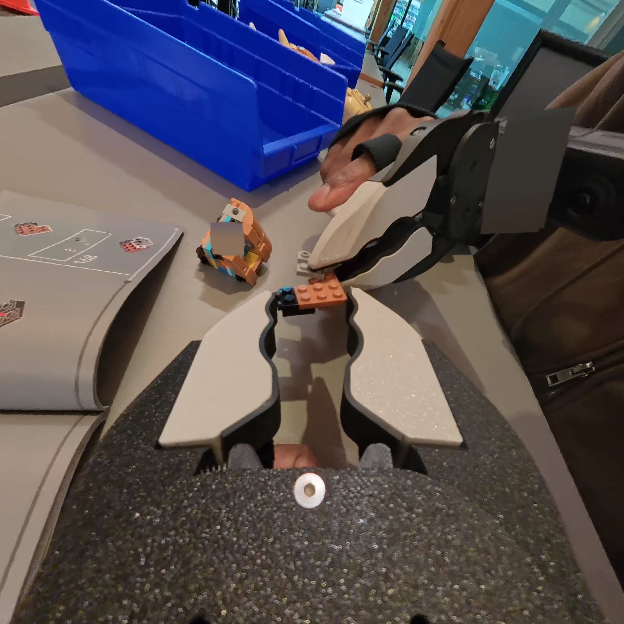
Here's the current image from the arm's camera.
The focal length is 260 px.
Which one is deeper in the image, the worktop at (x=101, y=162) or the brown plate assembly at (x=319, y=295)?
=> the worktop
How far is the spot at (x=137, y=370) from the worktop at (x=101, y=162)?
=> 23.8 cm
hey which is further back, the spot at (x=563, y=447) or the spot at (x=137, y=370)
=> the spot at (x=563, y=447)
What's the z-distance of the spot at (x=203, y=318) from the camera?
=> 19.0 cm
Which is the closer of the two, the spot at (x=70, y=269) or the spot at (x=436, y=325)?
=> the spot at (x=70, y=269)
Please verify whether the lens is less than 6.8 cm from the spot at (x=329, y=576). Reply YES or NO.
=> YES
